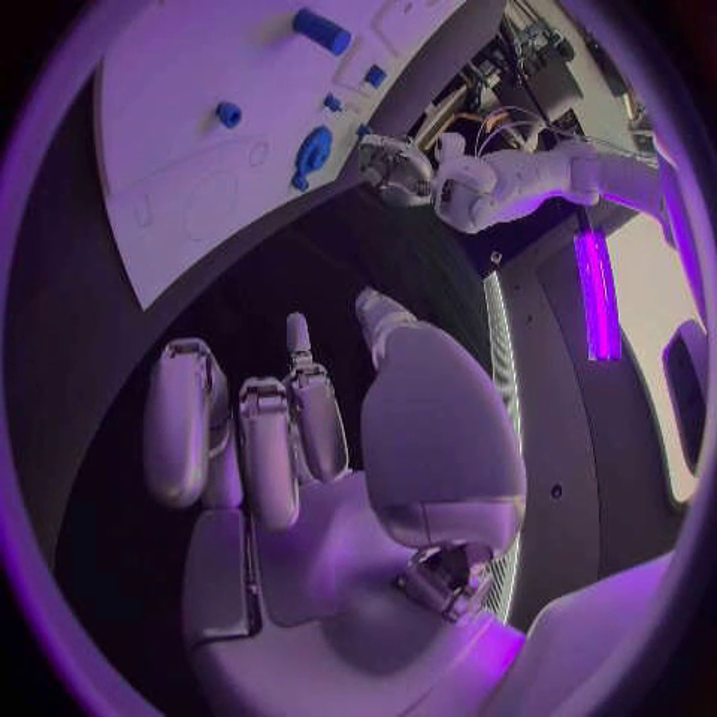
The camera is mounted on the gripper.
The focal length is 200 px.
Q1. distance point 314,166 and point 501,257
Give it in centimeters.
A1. 286.2

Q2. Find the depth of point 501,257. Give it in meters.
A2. 2.093

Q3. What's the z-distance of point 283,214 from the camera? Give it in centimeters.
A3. 29.6

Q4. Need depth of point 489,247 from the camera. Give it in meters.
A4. 2.082

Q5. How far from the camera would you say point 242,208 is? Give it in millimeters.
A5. 184

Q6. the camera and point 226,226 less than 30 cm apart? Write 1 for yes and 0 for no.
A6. 1

